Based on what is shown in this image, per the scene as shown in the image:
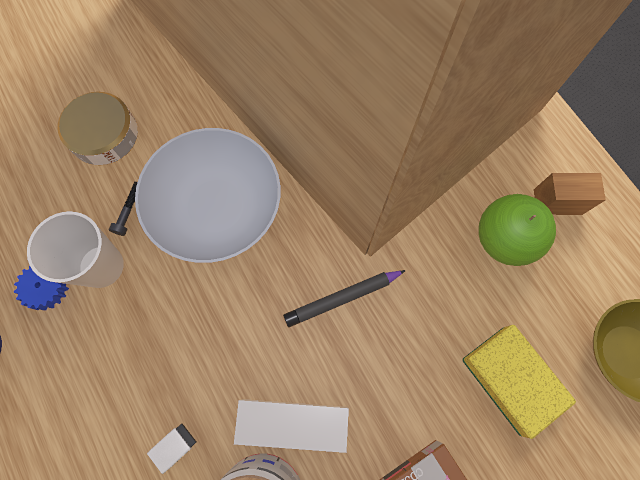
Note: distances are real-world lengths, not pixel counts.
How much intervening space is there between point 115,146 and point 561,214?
533 mm

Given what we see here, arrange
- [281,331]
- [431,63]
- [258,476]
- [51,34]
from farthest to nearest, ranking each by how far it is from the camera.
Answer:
[51,34] → [281,331] → [258,476] → [431,63]

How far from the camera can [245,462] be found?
443mm

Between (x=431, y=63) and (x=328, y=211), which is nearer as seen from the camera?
(x=431, y=63)

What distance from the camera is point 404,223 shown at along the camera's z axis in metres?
0.537

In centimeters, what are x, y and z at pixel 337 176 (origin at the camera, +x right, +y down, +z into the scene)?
(1.6, -5.9, 44.7)

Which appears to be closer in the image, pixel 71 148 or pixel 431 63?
pixel 431 63

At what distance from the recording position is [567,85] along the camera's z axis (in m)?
1.448

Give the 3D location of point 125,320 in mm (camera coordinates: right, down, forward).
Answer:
(-216, 90, 533)

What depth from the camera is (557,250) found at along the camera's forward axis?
56.0 centimetres

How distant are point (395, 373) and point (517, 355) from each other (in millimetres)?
127

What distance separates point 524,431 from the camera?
0.478 m

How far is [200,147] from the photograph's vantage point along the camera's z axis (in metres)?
0.566

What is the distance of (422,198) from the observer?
19.02 inches

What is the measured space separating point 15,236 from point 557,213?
63.8cm

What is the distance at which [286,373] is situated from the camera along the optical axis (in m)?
0.518

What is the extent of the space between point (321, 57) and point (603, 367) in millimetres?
441
